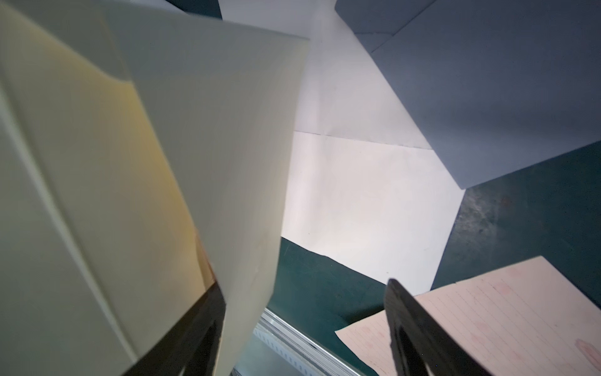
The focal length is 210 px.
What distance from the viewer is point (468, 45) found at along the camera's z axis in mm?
103

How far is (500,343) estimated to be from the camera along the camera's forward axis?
15.9 centimetres

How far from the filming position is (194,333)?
0.077 m

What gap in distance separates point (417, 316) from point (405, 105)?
104 millimetres

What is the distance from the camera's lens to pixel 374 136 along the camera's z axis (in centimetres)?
14.4

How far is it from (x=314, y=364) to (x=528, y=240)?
0.354 m

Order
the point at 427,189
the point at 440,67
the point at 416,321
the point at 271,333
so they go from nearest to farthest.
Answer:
the point at 416,321, the point at 440,67, the point at 427,189, the point at 271,333

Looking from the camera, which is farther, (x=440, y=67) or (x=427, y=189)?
(x=427, y=189)

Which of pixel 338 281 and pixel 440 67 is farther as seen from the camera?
pixel 338 281

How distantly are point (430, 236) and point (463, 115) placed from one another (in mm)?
82

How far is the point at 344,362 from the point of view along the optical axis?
29.4 cm

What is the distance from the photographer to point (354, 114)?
5.72 inches

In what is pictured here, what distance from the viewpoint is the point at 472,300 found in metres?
0.157

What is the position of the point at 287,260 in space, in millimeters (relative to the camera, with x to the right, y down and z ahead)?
(-16, 99, 265)

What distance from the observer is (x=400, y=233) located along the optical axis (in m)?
0.166

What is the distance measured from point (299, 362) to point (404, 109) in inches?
16.87

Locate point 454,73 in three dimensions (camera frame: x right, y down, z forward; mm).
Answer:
(80, -50, 111)

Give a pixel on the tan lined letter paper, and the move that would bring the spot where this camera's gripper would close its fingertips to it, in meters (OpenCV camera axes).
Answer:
(504, 312), offset (0.142, 0.039, 0.053)
